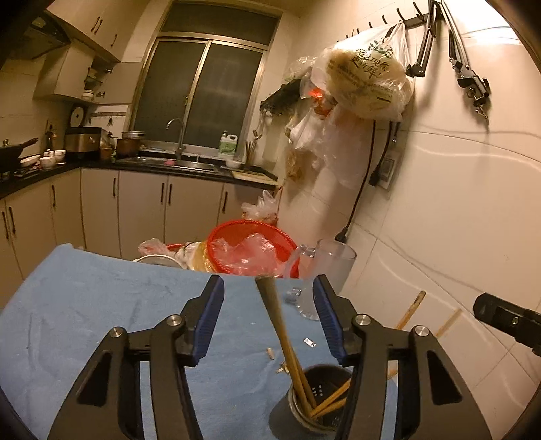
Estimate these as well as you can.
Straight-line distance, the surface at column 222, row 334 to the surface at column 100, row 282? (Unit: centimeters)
25.5 cm or so.
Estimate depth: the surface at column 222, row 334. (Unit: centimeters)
Its depth is about 29.1 cm.
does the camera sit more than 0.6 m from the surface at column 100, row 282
no
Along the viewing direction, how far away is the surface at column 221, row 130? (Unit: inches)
Looks like 67.4 in.
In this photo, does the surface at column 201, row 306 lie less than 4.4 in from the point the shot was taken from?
yes
